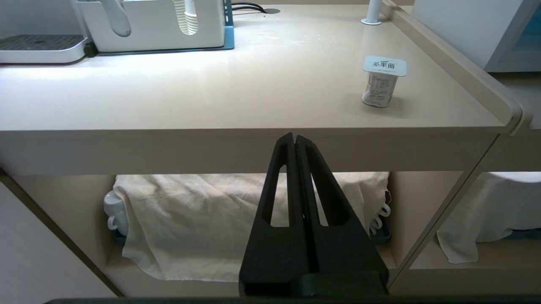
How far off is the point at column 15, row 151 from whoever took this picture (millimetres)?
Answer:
The depth is 426 millimetres.
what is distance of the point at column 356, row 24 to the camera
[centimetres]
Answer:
Looks like 75.5 centimetres.
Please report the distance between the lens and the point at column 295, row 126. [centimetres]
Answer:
Roughly 40.5 centimetres from the viewpoint.
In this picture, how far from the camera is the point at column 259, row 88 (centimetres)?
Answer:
48.6 centimetres from the camera.
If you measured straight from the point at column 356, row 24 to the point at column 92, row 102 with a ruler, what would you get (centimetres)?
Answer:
My estimate is 66.7 centimetres.
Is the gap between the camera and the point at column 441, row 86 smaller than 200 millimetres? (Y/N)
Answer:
N
